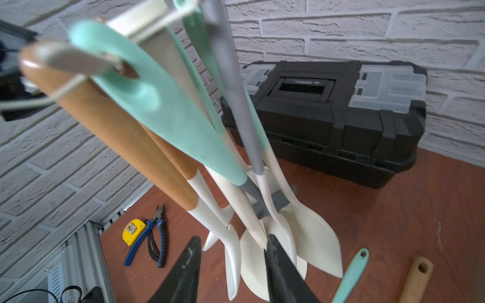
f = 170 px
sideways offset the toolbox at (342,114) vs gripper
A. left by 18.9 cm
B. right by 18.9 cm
B
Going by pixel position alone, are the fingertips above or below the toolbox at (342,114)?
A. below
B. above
A
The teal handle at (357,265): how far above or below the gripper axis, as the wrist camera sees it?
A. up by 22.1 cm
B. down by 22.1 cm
B
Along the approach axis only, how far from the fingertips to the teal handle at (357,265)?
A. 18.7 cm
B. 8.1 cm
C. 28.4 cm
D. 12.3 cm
D
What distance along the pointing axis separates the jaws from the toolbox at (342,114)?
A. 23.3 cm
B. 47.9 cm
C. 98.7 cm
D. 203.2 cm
A
